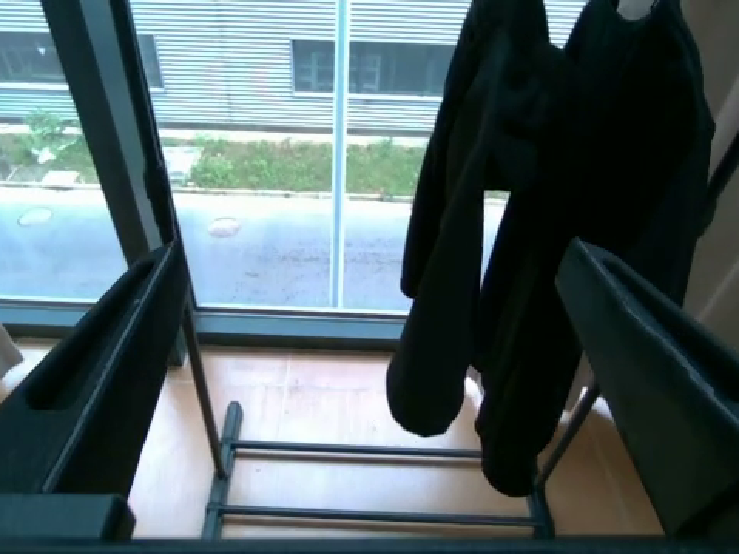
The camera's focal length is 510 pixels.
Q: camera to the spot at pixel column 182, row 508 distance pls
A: 3.9 ft
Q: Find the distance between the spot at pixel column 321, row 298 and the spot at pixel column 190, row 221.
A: 1.5 ft
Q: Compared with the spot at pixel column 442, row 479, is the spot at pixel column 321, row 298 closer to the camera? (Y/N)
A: N
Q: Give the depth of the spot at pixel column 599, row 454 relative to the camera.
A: 4.4 ft
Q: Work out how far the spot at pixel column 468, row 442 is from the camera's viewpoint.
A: 4.4 ft
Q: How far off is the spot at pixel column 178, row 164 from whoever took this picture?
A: 4.2 ft
